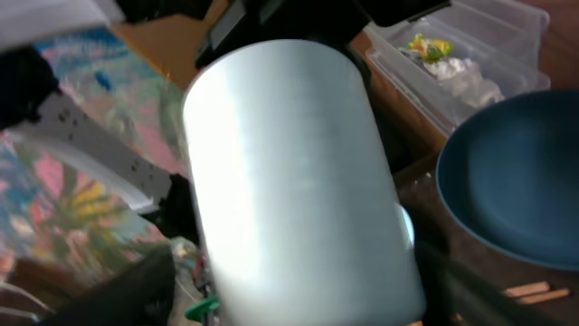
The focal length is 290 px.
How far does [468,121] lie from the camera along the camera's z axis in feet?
1.17

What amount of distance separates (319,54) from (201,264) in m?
0.49

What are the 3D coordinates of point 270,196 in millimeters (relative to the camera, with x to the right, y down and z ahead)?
(-4, 8, 73)

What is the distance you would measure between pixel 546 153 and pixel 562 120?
0.124 ft

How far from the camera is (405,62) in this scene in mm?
530

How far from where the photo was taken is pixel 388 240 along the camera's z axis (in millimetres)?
74

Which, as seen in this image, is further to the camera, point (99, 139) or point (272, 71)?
point (99, 139)

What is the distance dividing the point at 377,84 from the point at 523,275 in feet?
1.27

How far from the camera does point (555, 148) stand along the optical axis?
32.2 cm

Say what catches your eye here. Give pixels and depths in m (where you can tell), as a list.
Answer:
- dark-blue plate (516, 172): 0.336 m
- yellow-green wrapper (425, 45): 0.486 m
- clear tub (470, 54)
- white cup (298, 181): 0.074 m

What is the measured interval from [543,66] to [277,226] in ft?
1.63

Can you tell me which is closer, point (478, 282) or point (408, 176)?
point (478, 282)

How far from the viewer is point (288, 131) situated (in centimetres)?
7.9

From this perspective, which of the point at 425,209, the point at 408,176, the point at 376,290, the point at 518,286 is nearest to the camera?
the point at 376,290

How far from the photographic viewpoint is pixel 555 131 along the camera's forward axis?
0.33 metres

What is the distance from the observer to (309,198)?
72 mm

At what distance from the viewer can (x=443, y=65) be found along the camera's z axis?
17.54 inches

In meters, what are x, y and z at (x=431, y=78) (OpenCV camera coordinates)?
(0.231, -0.133, 0.468)
